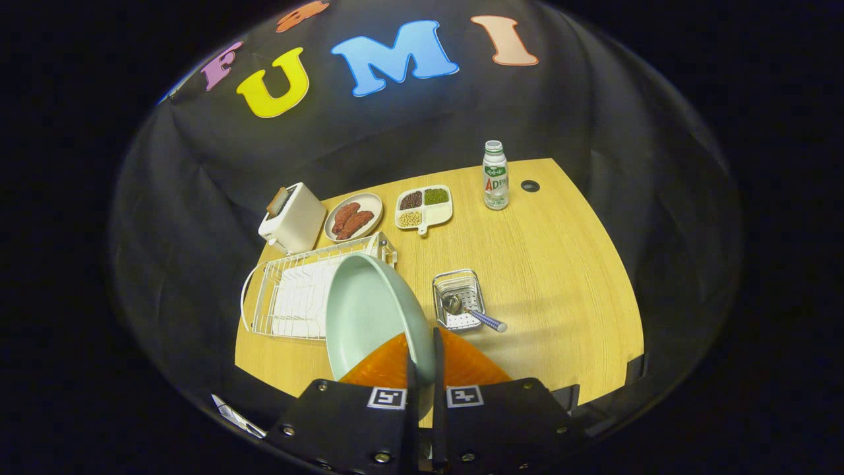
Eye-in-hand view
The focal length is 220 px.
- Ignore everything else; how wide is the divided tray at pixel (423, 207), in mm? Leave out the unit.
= 160
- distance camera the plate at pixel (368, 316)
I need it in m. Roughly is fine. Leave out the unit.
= 0.21
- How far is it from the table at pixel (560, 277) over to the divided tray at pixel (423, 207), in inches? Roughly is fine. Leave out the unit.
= 15
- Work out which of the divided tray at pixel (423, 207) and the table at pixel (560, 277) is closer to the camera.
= table
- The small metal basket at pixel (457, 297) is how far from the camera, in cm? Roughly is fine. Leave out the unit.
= 37
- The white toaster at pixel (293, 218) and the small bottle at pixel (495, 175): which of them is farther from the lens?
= white toaster
